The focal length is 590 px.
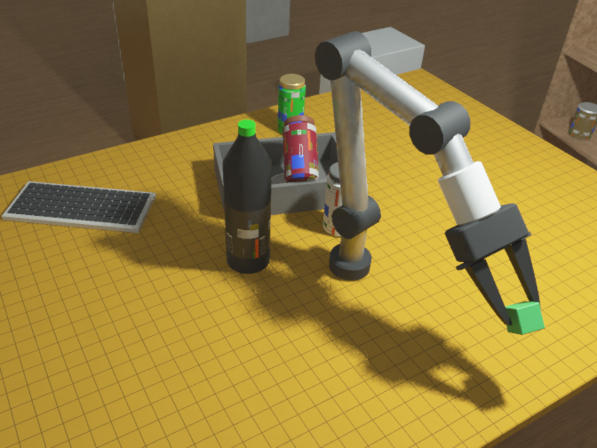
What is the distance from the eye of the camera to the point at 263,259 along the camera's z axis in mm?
1162

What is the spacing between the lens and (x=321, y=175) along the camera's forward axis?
143.8 centimetres

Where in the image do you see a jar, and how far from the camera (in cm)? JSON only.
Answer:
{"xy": [299, 149], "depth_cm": 127.9}

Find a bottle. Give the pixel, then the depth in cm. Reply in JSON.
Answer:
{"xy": [247, 202], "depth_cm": 105.6}

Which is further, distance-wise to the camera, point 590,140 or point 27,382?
point 590,140

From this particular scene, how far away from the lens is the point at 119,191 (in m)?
1.330

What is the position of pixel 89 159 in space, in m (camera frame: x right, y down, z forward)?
(-0.518, -0.160, 1.454)

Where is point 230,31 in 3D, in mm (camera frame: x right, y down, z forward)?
(-277, -782, 2406)

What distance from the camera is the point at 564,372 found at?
102.3cm

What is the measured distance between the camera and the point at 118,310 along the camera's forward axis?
3.538 ft

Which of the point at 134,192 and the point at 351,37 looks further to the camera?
the point at 134,192

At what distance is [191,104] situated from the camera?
2.502 m

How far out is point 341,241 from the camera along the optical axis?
3.753 feet

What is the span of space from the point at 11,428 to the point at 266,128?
0.979 m

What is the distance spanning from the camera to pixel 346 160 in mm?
1035

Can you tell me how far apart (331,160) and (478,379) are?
666mm

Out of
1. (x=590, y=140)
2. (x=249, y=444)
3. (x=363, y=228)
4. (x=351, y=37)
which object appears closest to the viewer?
(x=249, y=444)

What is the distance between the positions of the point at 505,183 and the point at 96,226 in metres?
0.954

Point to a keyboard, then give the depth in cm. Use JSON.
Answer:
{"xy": [81, 206], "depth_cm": 128.1}

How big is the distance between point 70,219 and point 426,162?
0.862 metres
